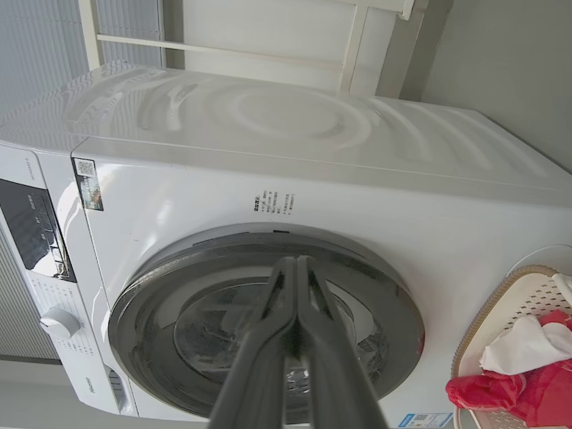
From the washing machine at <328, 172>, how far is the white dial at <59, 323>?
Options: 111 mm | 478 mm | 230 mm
478 mm
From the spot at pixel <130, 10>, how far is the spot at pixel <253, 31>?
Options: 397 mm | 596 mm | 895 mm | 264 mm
397 mm
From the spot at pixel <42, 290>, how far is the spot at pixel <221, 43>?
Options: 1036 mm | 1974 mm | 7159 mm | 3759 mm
1036 mm
